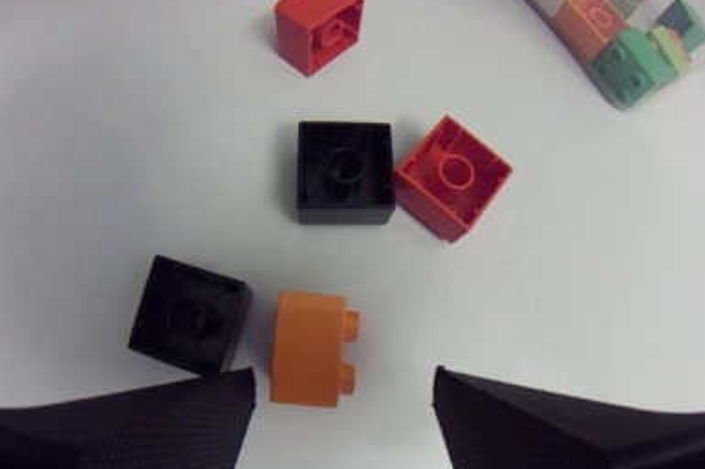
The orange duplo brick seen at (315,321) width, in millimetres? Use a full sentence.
To fit around the orange duplo brick seen at (315,321), the fingers should spread 19 millimetres.
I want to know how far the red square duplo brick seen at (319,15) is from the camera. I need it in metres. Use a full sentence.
The camera sees the red square duplo brick seen at (319,15) at a depth of 0.135 metres.
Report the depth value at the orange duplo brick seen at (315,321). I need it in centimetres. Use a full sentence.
The camera sees the orange duplo brick seen at (315,321) at a depth of 11.5 centimetres.
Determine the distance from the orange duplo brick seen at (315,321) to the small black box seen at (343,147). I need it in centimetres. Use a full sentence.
A straight line from the orange duplo brick seen at (315,321) to the small black box seen at (343,147) would be 6.1 centimetres long.
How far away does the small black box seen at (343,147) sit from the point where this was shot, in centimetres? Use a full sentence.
The depth of the small black box seen at (343,147) is 13.8 centimetres.
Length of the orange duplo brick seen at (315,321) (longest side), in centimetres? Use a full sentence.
The actual length of the orange duplo brick seen at (315,321) is close to 3.0 centimetres.
